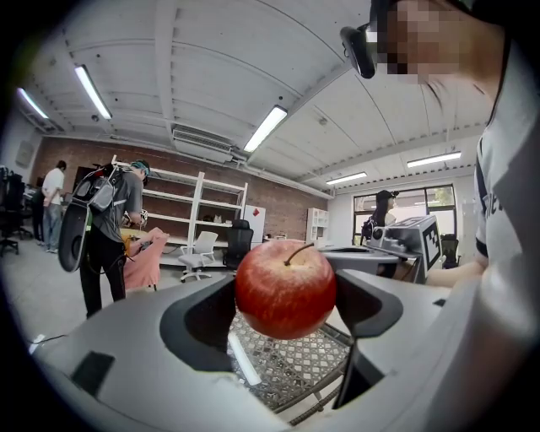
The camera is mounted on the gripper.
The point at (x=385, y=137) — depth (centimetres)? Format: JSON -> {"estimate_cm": 155.9}
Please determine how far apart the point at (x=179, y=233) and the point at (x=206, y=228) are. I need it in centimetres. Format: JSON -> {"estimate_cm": 56.9}
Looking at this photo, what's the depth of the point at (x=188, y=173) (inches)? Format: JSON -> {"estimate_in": 92.4}
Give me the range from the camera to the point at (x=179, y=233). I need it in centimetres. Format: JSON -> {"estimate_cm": 219.4}
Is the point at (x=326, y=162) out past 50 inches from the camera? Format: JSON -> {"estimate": true}
